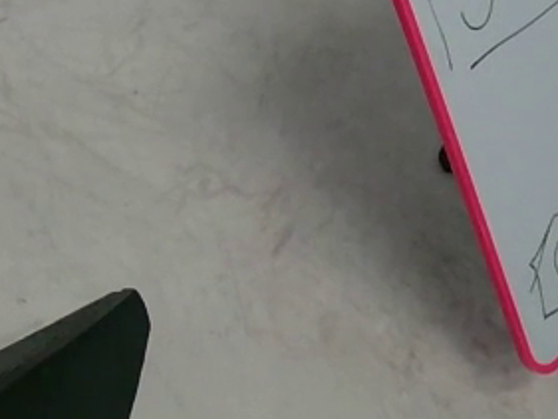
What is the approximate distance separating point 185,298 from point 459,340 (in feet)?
0.533

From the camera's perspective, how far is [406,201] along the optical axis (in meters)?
0.498

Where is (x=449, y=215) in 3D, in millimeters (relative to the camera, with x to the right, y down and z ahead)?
(112, 4, 502)

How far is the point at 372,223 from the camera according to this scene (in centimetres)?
48.3

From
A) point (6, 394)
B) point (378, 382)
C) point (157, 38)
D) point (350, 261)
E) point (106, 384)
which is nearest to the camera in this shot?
point (6, 394)

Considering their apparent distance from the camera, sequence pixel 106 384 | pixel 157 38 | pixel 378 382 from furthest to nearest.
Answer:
1. pixel 157 38
2. pixel 378 382
3. pixel 106 384

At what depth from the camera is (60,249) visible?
423 millimetres

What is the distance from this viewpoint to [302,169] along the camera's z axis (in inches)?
19.28

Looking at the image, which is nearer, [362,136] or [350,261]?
[350,261]

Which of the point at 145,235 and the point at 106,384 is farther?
the point at 145,235

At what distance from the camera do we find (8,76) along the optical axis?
47.0 centimetres

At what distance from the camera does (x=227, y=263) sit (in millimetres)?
443

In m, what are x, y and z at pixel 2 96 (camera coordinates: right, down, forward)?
(-0.154, -0.064, 0.462)

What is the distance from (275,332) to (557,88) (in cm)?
21.0

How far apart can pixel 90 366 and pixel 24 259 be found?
305mm

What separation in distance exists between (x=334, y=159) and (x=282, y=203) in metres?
0.051

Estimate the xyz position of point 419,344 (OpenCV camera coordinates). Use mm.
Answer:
(82, 79, 448)

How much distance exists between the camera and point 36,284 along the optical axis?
41.0 cm

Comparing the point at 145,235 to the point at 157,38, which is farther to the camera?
the point at 157,38

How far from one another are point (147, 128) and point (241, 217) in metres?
0.078

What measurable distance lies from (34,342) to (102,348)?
1.4 cm

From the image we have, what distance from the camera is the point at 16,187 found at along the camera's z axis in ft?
1.426

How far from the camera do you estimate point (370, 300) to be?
0.454m
